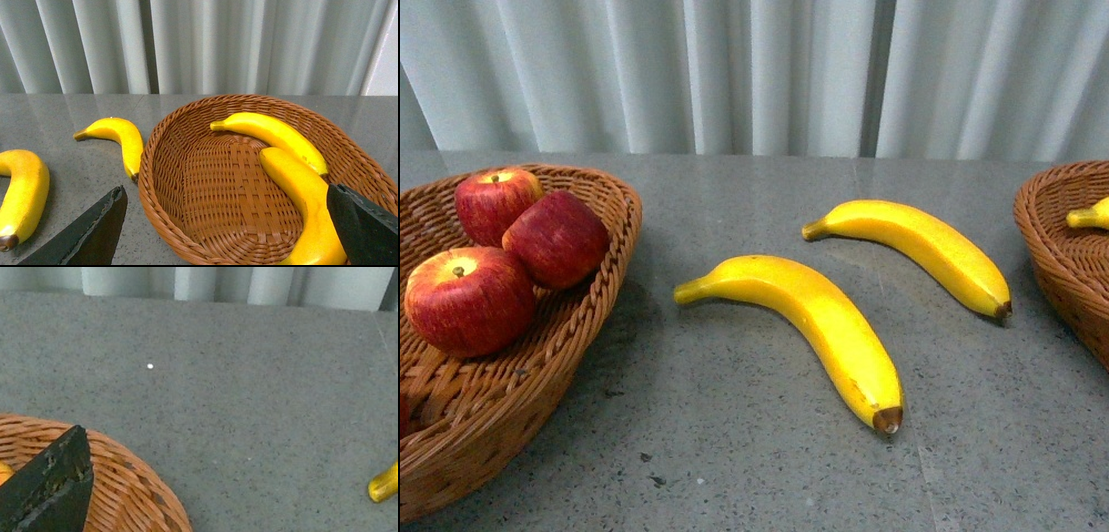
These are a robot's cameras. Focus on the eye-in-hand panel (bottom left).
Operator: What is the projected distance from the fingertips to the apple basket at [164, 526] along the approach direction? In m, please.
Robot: Roughly 0.095 m.
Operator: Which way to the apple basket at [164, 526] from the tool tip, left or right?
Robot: Left.
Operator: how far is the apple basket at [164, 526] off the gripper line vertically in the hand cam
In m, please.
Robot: 0.155 m down.
